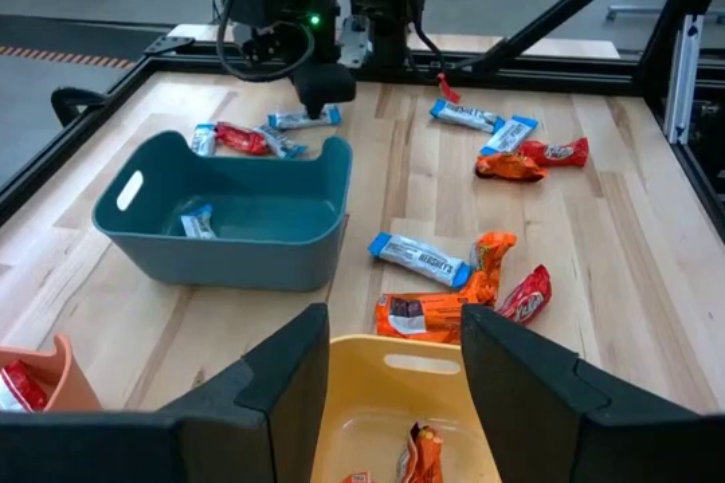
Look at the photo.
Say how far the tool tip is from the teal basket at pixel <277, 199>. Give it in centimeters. Roughly 36.4 cm
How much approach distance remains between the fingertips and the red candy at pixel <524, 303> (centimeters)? Roughly 21.4 cm
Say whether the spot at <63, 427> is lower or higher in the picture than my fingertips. Lower
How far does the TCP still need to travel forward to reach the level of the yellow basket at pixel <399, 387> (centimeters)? Roughly 14.2 cm
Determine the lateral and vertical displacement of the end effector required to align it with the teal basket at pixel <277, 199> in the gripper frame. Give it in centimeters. 9.4 cm to the left, 5.4 cm down
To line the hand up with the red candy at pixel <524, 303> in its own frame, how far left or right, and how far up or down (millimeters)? 123 mm to the right, 107 mm down
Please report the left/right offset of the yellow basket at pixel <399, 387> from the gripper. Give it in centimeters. 1.7 cm to the right
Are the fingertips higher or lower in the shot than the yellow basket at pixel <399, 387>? Higher
